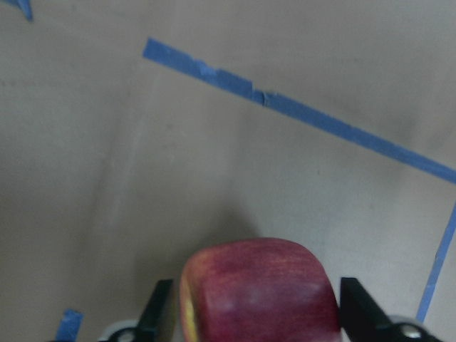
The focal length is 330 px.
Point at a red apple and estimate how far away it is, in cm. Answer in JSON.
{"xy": [261, 290], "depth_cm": 13.4}
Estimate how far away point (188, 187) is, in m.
0.182
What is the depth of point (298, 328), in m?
0.132
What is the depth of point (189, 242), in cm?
18.7
